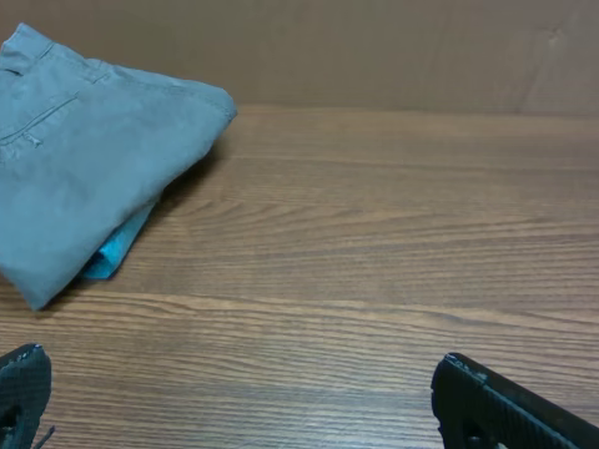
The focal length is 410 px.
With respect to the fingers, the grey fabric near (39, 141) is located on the left.
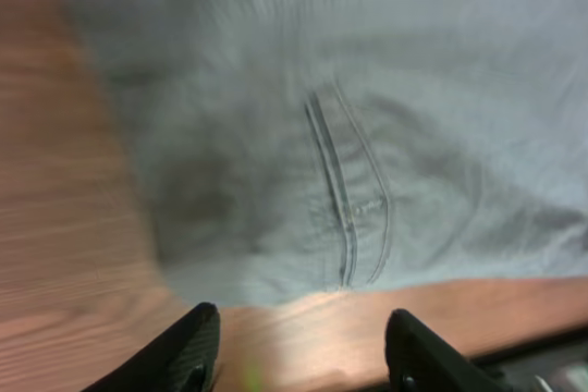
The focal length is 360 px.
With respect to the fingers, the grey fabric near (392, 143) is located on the right.
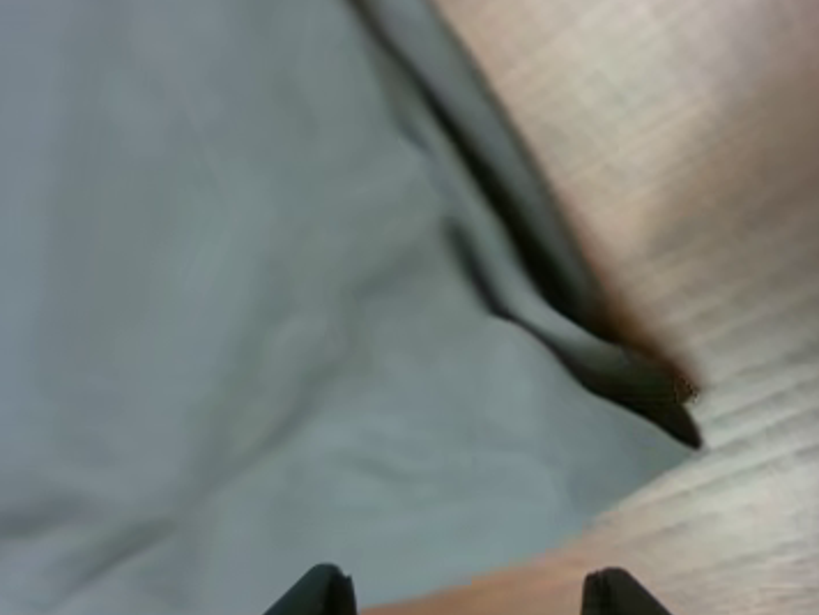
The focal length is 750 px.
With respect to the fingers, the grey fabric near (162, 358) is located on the left.
